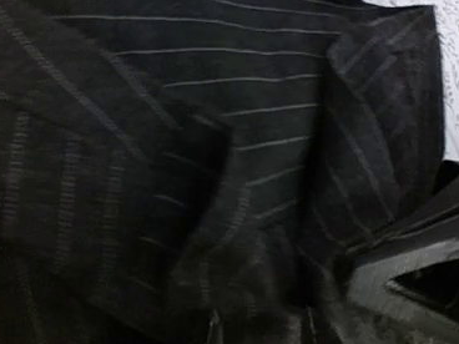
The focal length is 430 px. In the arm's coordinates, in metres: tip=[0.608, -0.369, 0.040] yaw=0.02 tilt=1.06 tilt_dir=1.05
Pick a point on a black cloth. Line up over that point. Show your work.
Black cloth: pixel (125, 216)
Going straight down, the gripper lands at: (235, 323)
Error right in the image ≈ -0.032 m
Error up in the image ≈ 0.026 m
Image right, in the arm's axes = (cos(yaw), sin(yaw)) = (cos(0.02), sin(0.02)) = (1.000, 0.020)
Image up, in the arm's axes = (-sin(yaw), cos(yaw)) = (-0.020, 1.000)
Move = error right × image right + error up × image up = -0.032 × (1.000, 0.020) + 0.026 × (-0.020, 1.000) = (-0.033, 0.025) m
New position = tip + move = (0.608, -0.369) + (-0.033, 0.025) = (0.575, -0.344) m
Distance to move = √((-0.033)² + 0.025²) = 0.041 m
Already lined up (within 0.02 m)? 0.041 ≥ 0.02, so no
